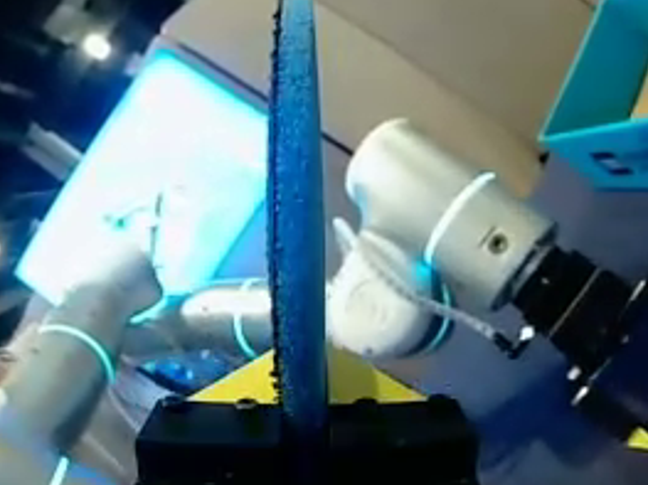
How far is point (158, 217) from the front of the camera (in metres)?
1.802

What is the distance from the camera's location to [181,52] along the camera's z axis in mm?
1819

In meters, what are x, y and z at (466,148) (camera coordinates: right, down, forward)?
(0.633, -0.401, 2.207)

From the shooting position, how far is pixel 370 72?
214.8 centimetres

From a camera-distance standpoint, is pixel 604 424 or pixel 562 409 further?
pixel 562 409

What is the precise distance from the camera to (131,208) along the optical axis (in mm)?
1781

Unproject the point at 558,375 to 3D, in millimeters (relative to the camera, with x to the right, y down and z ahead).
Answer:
(306, 185, 625)

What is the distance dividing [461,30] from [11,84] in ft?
16.622

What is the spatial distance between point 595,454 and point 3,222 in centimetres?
702.7

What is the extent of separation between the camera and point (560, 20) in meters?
2.242

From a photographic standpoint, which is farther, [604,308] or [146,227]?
[146,227]

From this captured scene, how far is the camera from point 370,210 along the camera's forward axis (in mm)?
464

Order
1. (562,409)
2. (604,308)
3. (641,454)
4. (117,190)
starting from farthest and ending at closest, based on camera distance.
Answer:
(117,190) > (562,409) > (641,454) > (604,308)

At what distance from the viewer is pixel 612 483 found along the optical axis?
43.7 cm

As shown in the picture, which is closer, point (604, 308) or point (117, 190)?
point (604, 308)

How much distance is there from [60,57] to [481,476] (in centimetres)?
628.7

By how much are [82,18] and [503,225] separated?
6.159 m

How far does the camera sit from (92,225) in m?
1.753

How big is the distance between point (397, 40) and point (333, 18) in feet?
1.041

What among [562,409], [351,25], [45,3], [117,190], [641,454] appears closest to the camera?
[641,454]

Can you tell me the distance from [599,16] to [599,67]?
0.089 metres

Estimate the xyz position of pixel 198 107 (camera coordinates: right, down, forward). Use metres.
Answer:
(-0.459, -0.487, 1.806)

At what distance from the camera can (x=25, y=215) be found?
596.1 centimetres
